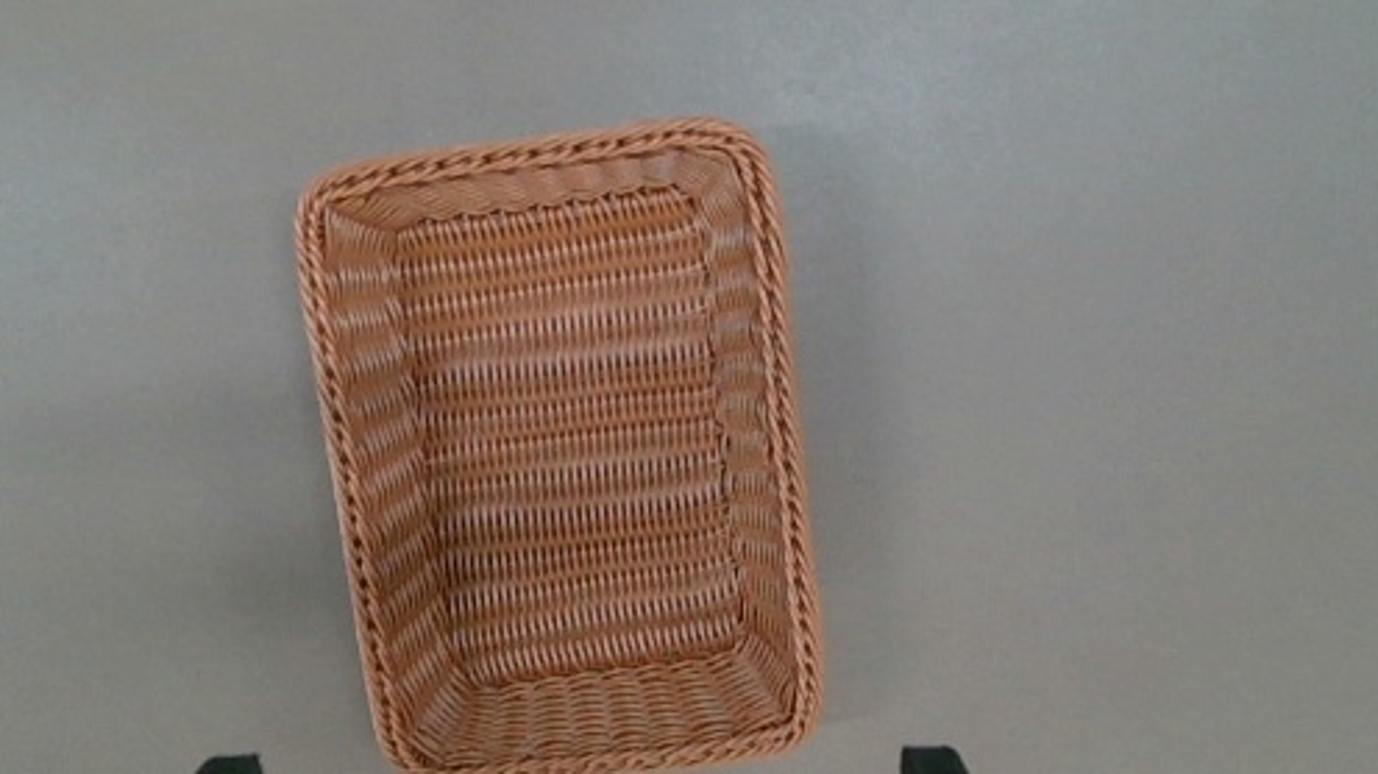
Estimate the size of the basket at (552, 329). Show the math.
Physical size ~ 34.2 cm
Opposite edges: (526, 139), (606, 772)
Apparent size = sqrt((606 - 526)**2 + (772 - 139)**2) = 638 px
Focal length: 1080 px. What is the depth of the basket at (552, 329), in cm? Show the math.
Distance from the camera = focal length * physical size / apparent size = 1080 * 34.2 / 638 = 57.9 cm
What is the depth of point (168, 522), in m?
0.64
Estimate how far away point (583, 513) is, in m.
0.62
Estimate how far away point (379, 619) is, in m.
0.58
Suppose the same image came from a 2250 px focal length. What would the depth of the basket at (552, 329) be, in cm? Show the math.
Distance from the camera = focal length * physical size / apparent size = 2250 * 34.2 / 638 = 120.6 cm
